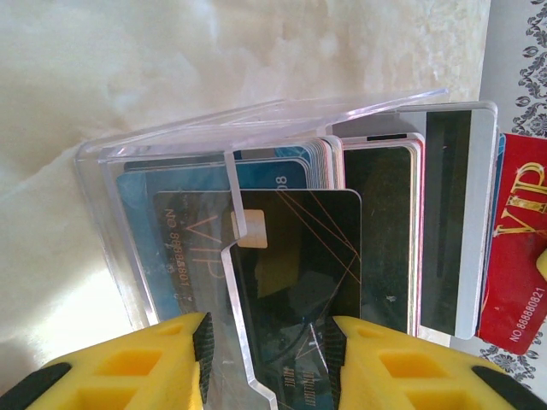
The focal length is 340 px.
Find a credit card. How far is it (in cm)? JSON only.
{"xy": [299, 279], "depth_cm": 8.9}
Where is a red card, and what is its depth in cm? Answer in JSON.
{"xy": [515, 295], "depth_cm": 12.9}
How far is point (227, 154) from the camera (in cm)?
7.8
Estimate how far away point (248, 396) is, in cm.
10.7
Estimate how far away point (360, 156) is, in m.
0.102
